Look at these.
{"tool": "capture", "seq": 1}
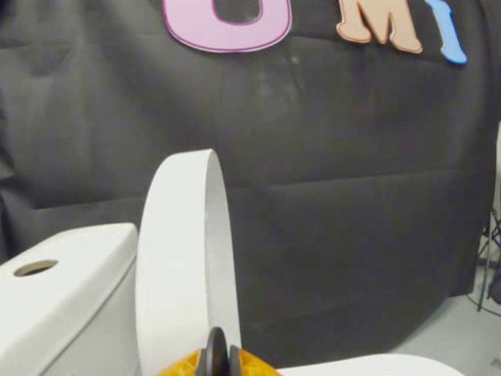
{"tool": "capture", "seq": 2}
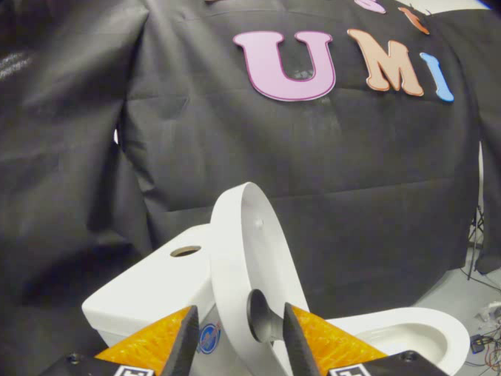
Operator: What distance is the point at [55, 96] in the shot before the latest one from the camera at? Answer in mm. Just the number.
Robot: 541
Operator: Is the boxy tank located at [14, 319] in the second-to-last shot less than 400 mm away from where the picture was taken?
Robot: Yep
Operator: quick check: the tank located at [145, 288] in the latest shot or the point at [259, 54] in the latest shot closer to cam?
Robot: tank located at [145, 288] in the latest shot
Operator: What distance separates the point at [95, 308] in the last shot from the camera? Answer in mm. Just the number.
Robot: 169
